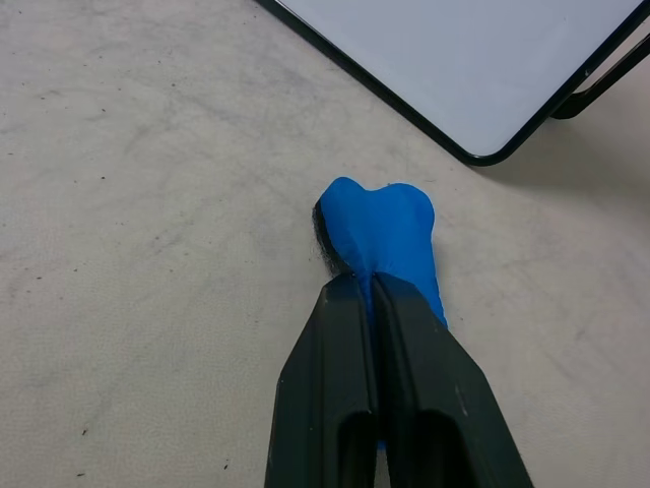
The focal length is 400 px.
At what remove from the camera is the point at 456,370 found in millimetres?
64

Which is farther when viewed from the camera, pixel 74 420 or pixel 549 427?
pixel 549 427

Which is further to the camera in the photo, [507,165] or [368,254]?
[507,165]

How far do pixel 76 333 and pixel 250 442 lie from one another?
0.049 meters

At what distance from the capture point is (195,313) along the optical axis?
0.351ft

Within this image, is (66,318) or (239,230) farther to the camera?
(239,230)

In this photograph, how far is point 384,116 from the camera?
0.187 meters

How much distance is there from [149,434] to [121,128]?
9.8 centimetres

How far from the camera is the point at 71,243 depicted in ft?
0.352

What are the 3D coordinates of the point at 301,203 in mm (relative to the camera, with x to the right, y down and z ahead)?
(-7, -14, 141)

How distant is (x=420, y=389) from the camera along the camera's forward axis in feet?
0.199

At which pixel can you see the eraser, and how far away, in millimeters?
(381, 229), 116 millimeters

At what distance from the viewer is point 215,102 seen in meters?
0.155

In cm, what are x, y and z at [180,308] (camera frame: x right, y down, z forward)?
(-3.7, 1.7, 10.6)

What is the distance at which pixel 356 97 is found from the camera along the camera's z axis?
18.8 cm

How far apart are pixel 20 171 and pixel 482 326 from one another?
153 millimetres

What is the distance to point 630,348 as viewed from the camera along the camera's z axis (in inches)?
6.09
